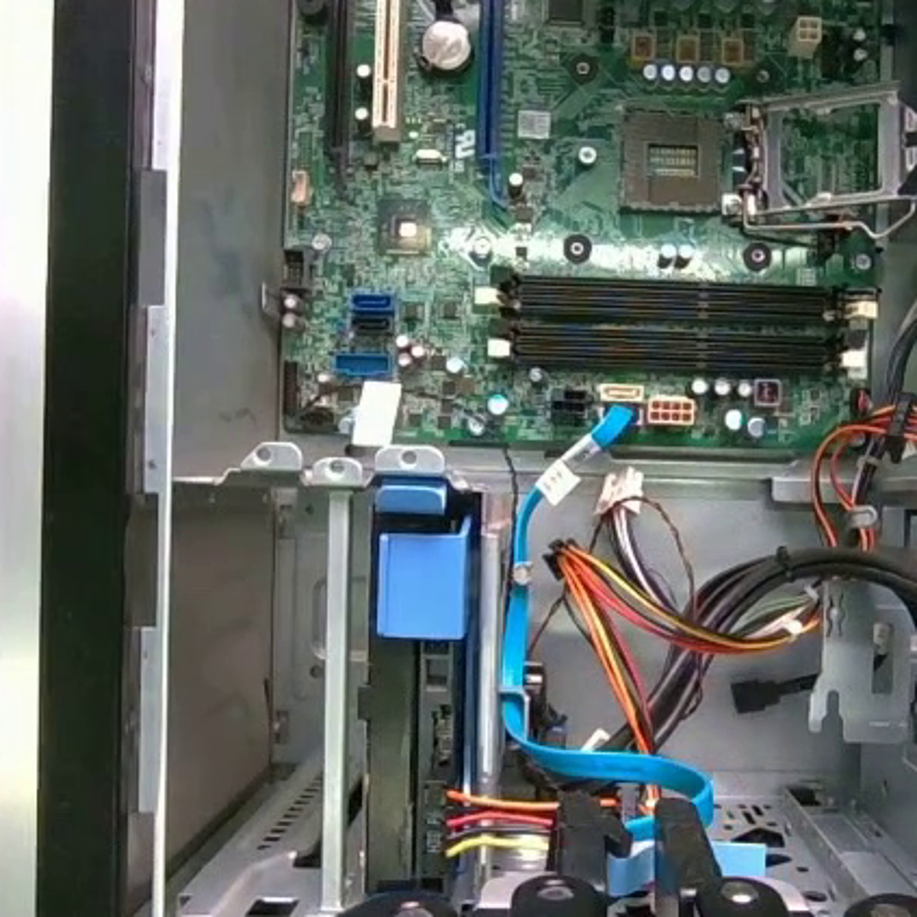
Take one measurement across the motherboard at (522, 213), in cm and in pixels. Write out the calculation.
Real size ~ 24.0 cm
Opposite edges: (287, 213), (872, 213)
Size in pixels = 872 - 287 = 585 px
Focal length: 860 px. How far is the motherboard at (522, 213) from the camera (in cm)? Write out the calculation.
Distance = focal length * real size / size in pixels = 860 * 24.0 / 585 = 35.3 cm
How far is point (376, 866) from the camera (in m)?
0.22
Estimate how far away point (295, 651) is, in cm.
37.1
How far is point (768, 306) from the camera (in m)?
0.35
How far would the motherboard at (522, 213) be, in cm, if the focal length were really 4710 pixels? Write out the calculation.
Distance = focal length * real size / size in pixels = 4710 * 24.0 / 585 = 193.2 cm
